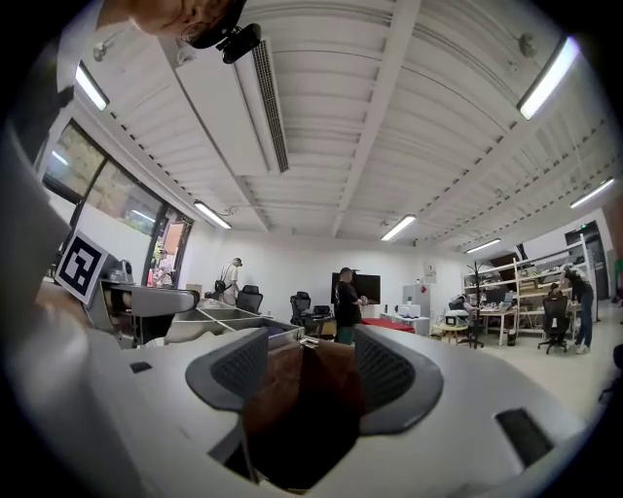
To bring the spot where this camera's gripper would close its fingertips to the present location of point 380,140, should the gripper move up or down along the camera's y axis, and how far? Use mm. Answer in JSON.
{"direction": "up", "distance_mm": 1376}

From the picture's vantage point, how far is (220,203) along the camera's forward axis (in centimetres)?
303.8

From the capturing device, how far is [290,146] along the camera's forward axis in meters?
1.637

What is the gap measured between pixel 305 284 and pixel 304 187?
2.400 m

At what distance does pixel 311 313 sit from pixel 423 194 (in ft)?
9.463

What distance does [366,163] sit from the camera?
1.810 m

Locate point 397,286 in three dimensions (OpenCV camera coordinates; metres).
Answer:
(2.336, 0.995, 3.757)

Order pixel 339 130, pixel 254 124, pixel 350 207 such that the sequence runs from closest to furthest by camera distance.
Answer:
1. pixel 254 124
2. pixel 339 130
3. pixel 350 207

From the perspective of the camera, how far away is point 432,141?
4.040 ft

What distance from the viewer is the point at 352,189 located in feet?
6.808

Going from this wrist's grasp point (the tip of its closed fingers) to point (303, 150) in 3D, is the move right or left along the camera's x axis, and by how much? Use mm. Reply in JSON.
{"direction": "left", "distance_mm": 141}

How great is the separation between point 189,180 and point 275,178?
71.70 inches

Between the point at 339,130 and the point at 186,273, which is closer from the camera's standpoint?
the point at 339,130

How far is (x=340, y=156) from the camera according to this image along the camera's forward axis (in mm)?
1741

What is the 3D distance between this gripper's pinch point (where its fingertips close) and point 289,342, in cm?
42.1

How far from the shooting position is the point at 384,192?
2327mm

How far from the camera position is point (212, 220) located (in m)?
3.731

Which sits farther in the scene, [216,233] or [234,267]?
[216,233]

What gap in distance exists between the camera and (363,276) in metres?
3.454

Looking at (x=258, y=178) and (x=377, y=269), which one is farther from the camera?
(x=377, y=269)

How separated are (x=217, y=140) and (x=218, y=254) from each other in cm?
361.8

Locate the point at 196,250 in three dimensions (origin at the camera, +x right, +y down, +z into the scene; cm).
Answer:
(-334.6, -2.0, 349.3)

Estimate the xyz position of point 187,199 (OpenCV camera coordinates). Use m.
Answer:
(-2.931, -1.185, 2.658)

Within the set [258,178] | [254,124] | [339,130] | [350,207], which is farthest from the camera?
[350,207]

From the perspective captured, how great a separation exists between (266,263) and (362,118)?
3.716m

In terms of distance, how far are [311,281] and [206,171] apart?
3316 millimetres

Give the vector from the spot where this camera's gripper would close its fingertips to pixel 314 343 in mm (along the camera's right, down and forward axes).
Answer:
(8, 267, 351)
